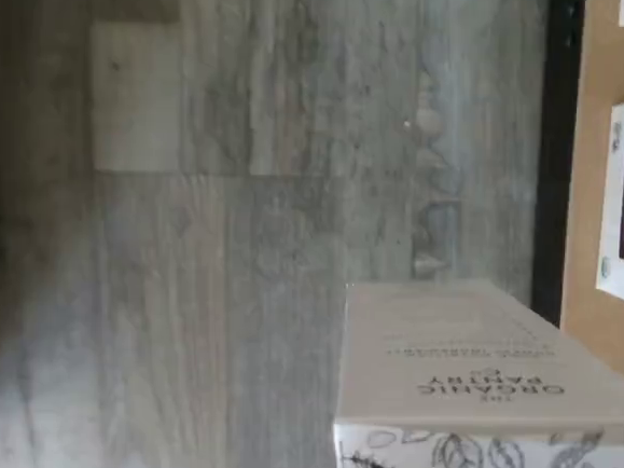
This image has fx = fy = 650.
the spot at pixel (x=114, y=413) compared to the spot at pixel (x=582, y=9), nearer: spot at pixel (x=582, y=9)
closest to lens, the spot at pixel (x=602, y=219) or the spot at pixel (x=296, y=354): spot at pixel (x=602, y=219)
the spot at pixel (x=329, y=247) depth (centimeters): 49.7
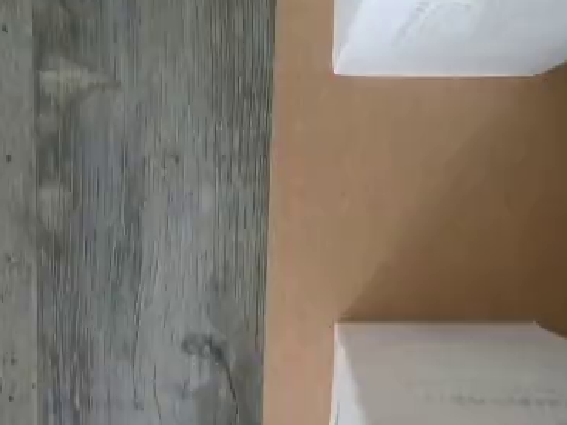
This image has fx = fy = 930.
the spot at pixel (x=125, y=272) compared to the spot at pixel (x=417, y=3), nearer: spot at pixel (x=417, y=3)
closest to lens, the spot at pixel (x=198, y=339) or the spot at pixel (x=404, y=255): spot at pixel (x=404, y=255)
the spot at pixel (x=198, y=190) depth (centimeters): 37.0
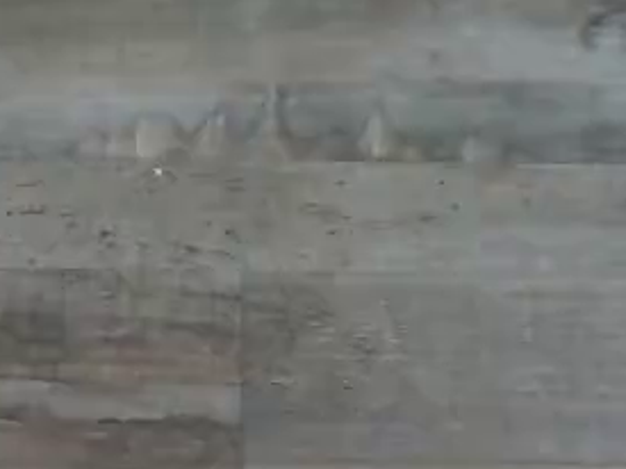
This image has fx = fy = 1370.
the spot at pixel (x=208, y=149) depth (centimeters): 65.8
